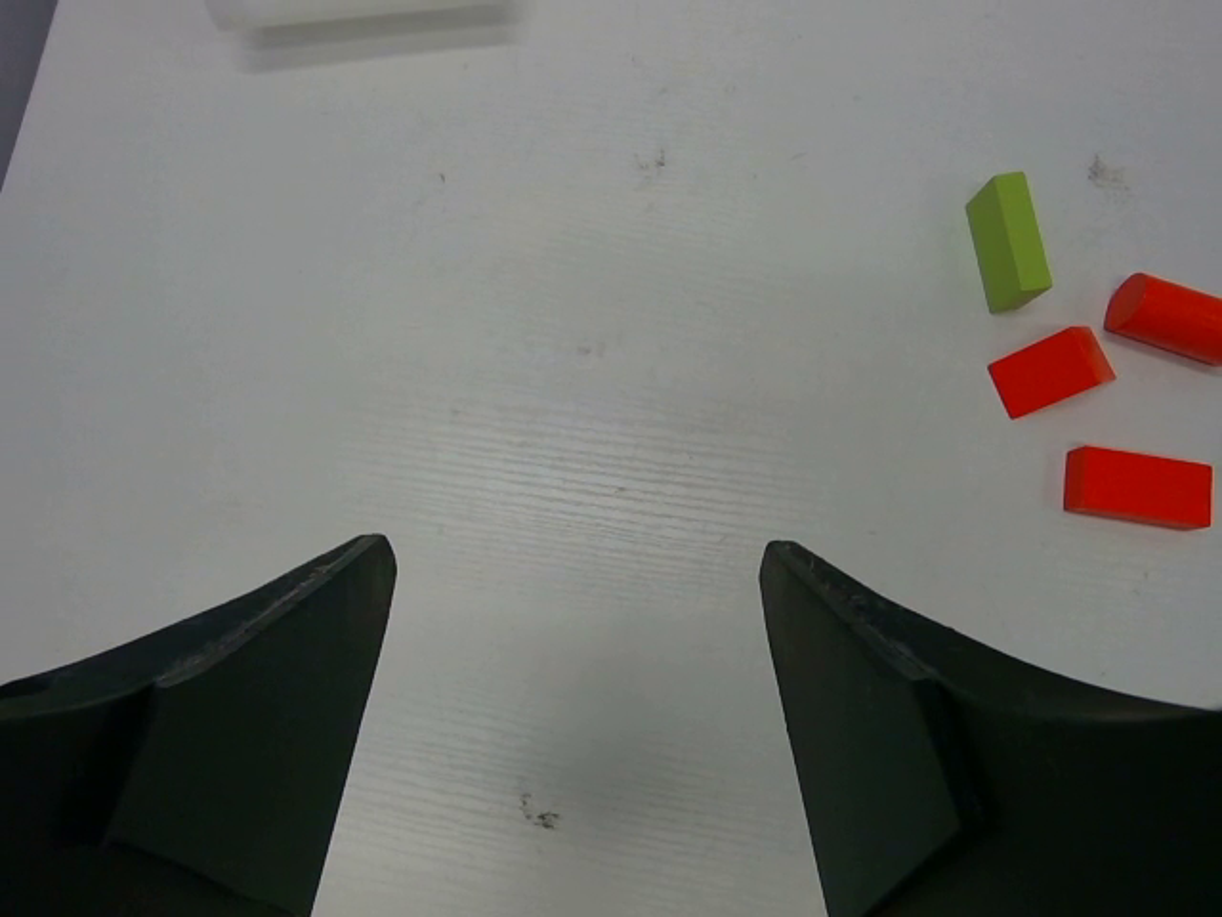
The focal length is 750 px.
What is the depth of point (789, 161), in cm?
32.3
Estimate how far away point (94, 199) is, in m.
0.328
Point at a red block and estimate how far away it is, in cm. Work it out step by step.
Pixel: (1062, 363)
Edge pixels: (1039, 343), (1063, 399)
Span in the image = sqrt((1063 - 1039)^2 + (399 - 343)^2) = 61 px
Actual span ≈ 2.4 cm
Depth = focal length * actual span / span in the image = 750 * 2.4 / 61 = 29.5 cm
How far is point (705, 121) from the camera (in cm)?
32.6
